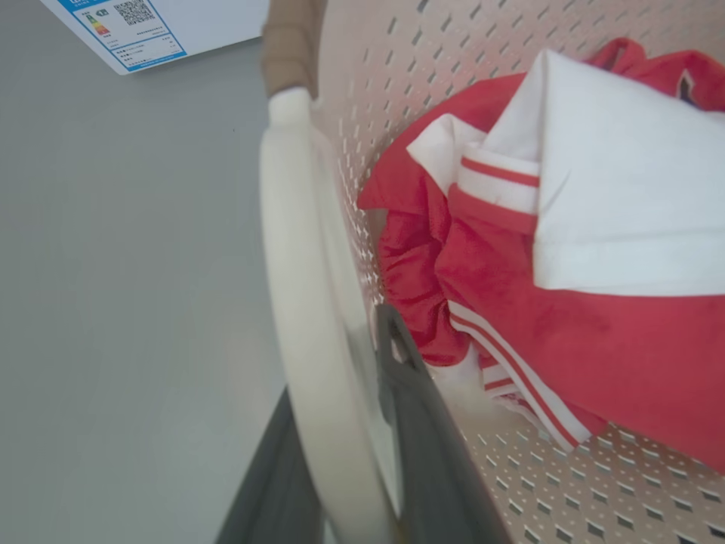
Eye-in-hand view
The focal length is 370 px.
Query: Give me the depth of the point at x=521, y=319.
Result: Approximately 6.4 inches.
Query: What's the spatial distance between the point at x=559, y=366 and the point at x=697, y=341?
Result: My estimate is 2.0 inches.
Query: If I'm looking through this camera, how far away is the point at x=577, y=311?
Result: About 6.1 inches.
